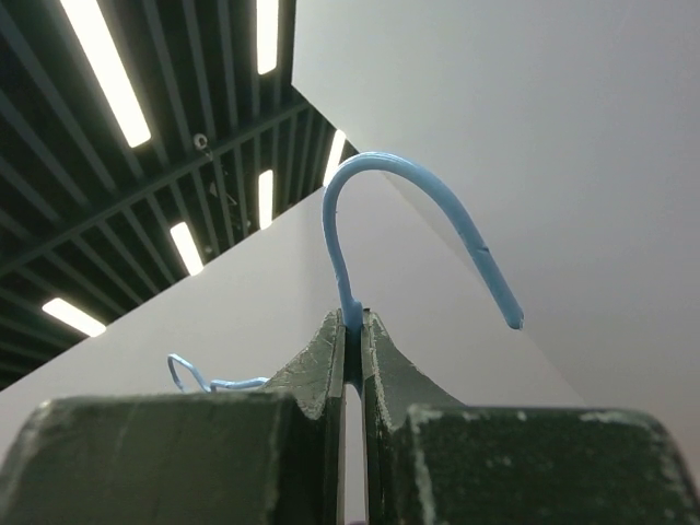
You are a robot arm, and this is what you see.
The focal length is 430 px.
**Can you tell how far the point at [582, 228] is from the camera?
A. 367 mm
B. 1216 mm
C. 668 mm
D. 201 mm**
C.

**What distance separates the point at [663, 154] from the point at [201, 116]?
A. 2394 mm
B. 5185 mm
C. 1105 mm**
A.

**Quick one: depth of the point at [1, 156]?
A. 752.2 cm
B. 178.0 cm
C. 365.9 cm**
B.

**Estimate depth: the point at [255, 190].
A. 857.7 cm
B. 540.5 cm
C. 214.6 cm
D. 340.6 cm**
D.

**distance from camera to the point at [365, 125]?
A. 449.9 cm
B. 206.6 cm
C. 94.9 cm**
C.

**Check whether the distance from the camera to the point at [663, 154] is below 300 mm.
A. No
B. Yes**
A.

